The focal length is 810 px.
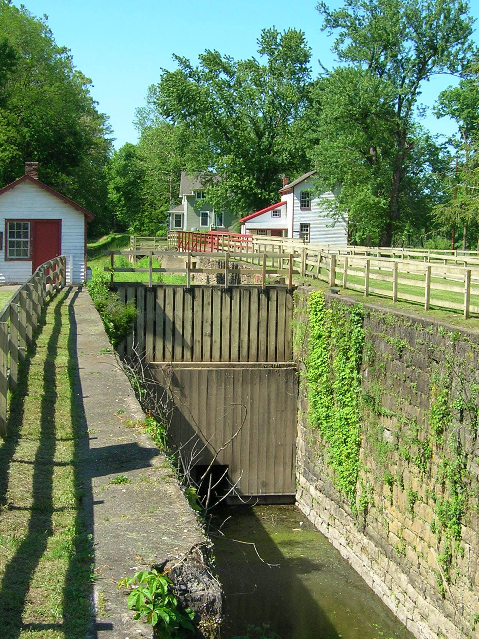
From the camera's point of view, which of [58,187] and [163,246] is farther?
[58,187]

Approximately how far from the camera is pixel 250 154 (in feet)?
174

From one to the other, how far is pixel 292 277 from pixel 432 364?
904 cm

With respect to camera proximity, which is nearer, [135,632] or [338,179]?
[135,632]

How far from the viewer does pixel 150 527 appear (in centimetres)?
533

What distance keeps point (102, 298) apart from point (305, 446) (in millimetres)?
5833

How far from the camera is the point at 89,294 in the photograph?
21430mm

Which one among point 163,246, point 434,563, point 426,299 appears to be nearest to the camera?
point 434,563

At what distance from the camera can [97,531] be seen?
5.26 meters

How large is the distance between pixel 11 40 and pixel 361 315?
4556cm

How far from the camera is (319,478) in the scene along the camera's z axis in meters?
16.9

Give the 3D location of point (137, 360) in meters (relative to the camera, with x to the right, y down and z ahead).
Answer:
(-2.35, 0.94, 18.73)

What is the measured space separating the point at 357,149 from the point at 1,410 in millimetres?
34734

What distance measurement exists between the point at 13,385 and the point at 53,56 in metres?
50.9

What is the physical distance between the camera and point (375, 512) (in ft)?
44.7

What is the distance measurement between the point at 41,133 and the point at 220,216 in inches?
853

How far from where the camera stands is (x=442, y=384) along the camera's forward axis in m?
11.1

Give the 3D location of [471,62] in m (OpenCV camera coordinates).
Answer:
(7.70, -8.49, 27.16)

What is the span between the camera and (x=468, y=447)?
1026 centimetres

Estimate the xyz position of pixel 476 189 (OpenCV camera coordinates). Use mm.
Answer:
(8124, -4429, 27920)

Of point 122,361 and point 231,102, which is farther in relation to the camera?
point 231,102

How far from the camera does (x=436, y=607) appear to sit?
11119mm

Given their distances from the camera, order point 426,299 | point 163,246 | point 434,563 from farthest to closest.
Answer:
point 163,246 > point 426,299 > point 434,563
